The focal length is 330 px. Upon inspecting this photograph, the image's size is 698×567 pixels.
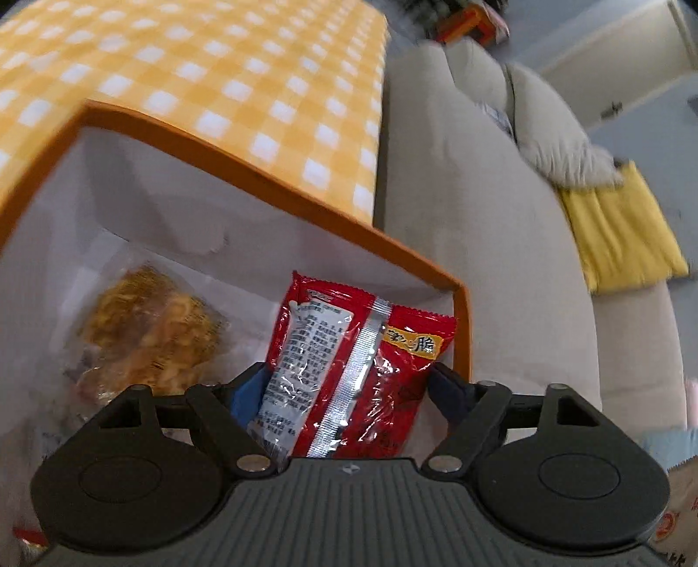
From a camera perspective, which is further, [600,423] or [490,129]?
[490,129]

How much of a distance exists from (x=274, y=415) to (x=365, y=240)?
0.280ft

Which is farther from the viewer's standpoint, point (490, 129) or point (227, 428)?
point (490, 129)

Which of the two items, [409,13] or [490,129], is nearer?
[490,129]

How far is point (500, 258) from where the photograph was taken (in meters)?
0.464

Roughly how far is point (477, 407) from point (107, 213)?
0.196 m

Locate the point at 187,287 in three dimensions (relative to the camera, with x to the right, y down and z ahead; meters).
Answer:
(-0.099, -0.001, 0.182)

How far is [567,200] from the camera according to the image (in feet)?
2.618

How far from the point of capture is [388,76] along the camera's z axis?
86.3 centimetres

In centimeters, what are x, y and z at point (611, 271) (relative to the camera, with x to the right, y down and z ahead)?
(73.3, -4.9, 69.2)

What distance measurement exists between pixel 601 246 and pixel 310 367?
37.15 inches

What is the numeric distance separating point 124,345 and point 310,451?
3.80 inches

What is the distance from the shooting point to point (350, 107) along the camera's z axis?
351 mm

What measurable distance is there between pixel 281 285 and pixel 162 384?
0.300 feet

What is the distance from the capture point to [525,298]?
466mm

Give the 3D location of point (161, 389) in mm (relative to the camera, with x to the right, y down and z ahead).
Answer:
(-88, 47, 129)

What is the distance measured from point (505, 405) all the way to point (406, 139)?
0.671 m

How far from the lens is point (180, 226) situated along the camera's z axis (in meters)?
0.149

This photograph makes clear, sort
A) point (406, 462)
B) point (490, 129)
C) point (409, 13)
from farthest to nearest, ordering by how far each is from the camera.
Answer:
point (409, 13) > point (490, 129) > point (406, 462)

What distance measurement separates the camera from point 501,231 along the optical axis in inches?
19.51

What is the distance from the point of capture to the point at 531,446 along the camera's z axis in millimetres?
59

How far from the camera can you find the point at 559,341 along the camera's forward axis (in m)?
0.491

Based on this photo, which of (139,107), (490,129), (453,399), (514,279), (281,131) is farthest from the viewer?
(490,129)
